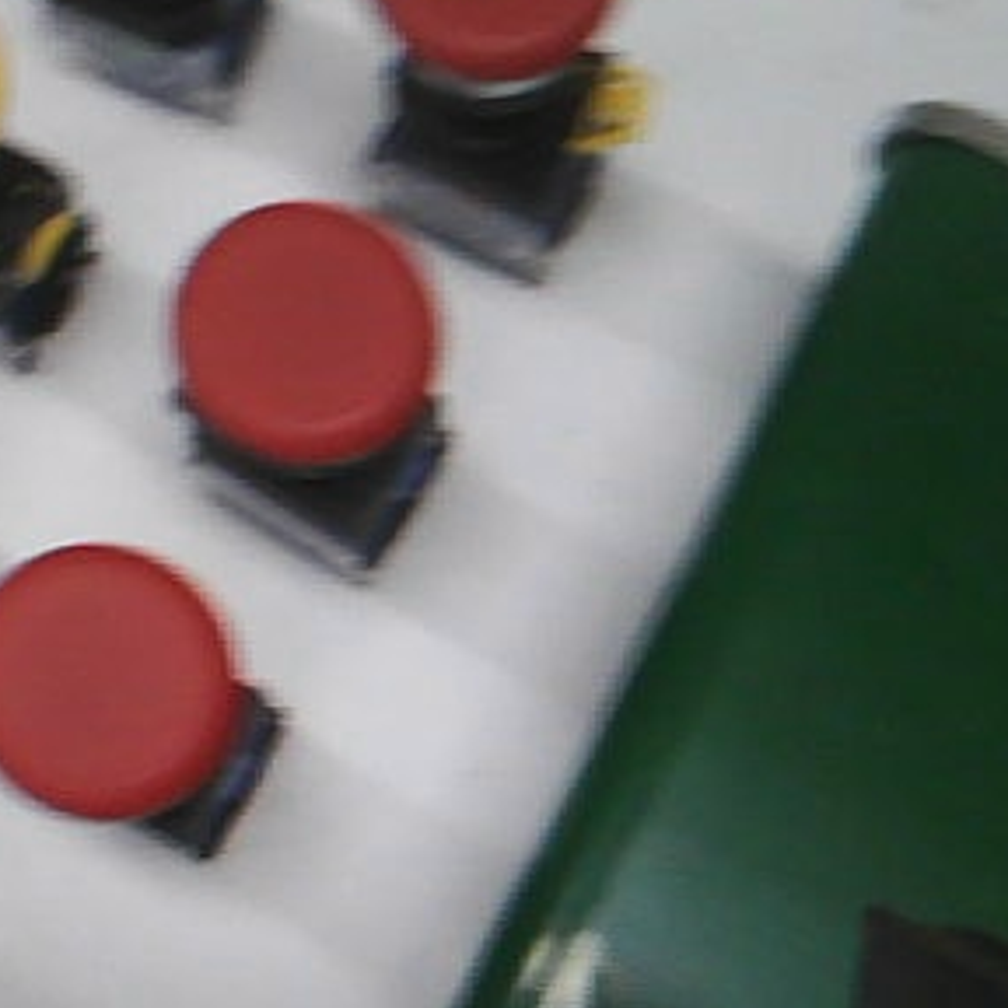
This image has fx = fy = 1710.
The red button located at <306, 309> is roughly 3.5 centimeters across.
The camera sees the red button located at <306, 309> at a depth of 23.4 centimeters.
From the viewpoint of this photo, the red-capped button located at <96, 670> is 22.6 centimeters away.
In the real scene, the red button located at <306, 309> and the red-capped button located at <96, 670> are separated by 5.7 centimeters, point to point.
